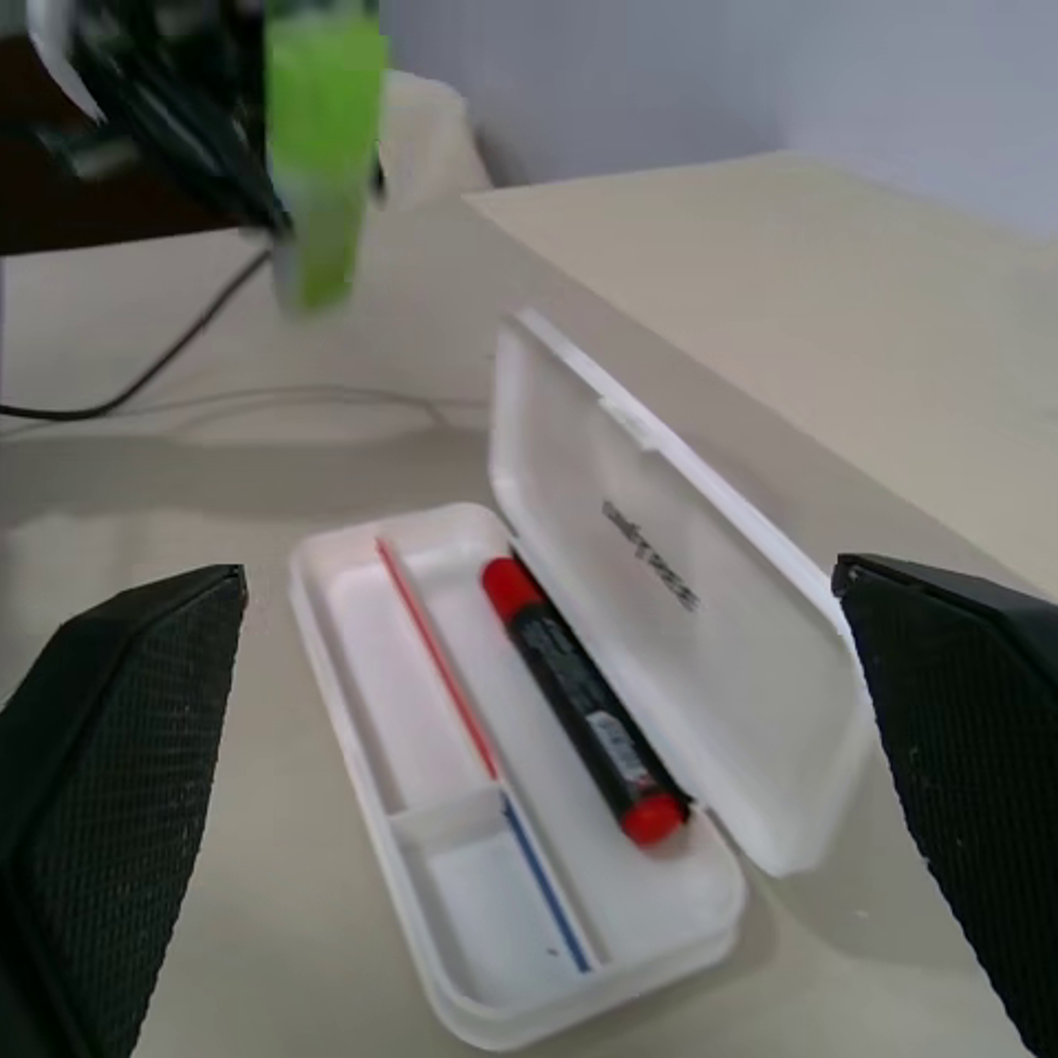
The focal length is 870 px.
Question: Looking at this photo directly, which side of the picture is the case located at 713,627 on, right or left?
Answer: right

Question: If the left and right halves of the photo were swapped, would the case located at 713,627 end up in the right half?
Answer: no

